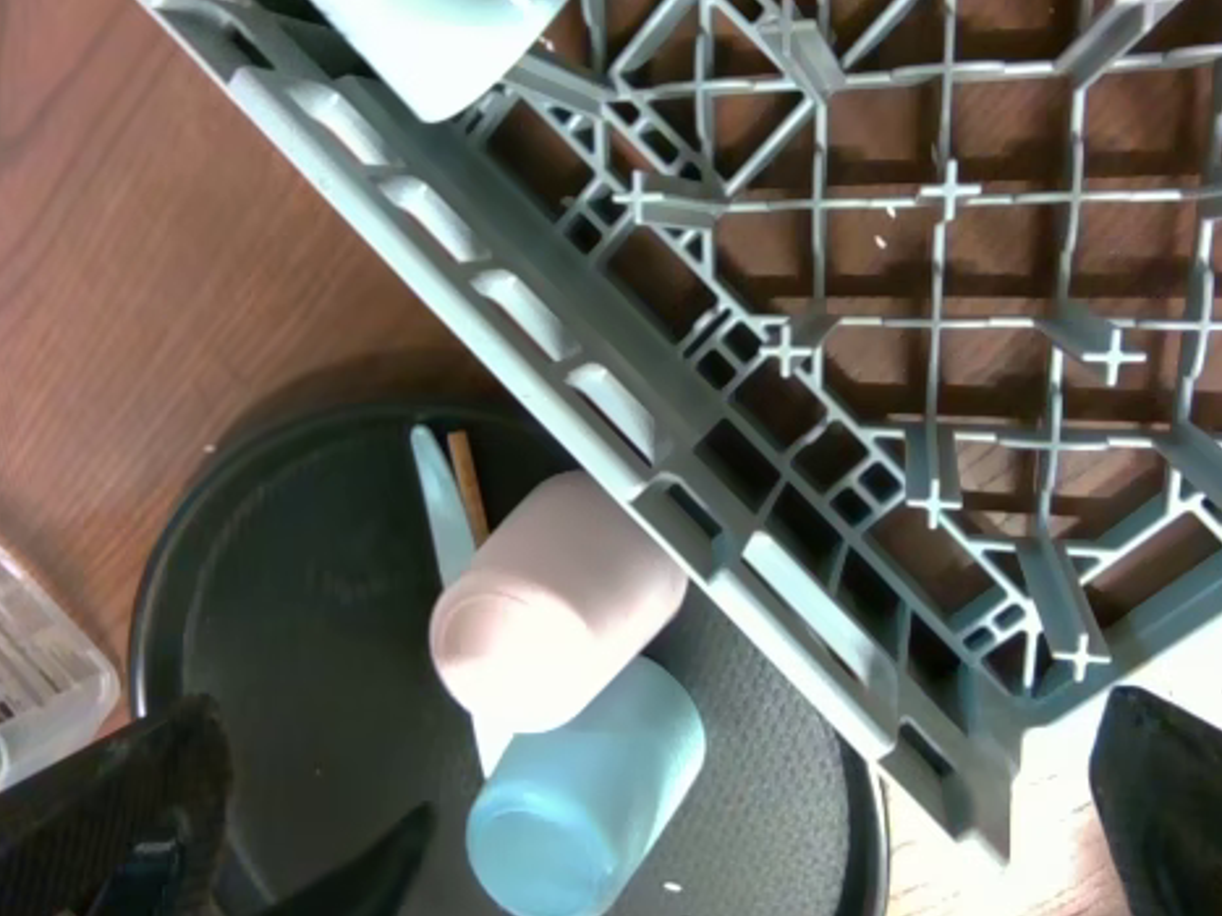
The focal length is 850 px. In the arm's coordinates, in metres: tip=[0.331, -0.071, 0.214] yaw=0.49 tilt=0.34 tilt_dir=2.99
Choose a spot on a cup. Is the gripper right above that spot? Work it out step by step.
Cup: at (440, 35)
Where the gripper would land: (832, 422)
Gap right in the picture ≈ -0.090 m
Gap up in the picture ≈ 0.107 m
Picture right, in the arm's axes = (cos(yaw), sin(yaw)) = (cos(0.49), sin(0.49)) = (0.882, 0.471)
Picture up, in the arm's axes = (-sin(yaw), cos(yaw)) = (-0.471, 0.882)
Move = gap right × picture right + gap up × picture up = -0.090 × (0.882, 0.471) + 0.107 × (-0.471, 0.882) = (-0.130, 0.052) m
Target = tip + move = (0.331, -0.071) + (-0.130, 0.052) = (0.201, -0.019) m
Distance to move = √((-0.130)² + 0.052²) = 0.140 m
Lined up (within 0.02 m)? 0.140 ≥ 0.02, so no
